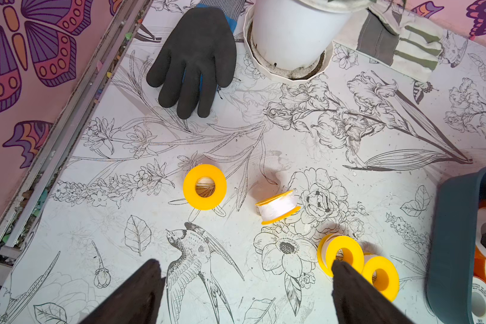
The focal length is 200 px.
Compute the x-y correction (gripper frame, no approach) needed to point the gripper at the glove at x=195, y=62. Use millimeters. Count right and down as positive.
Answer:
[-82, -69]
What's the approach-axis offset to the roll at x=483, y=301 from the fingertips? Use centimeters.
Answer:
11.4
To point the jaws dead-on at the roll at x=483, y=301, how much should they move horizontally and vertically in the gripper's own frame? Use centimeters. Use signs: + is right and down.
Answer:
[34.6, 22.4]
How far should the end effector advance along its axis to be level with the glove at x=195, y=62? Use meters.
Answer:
0.277
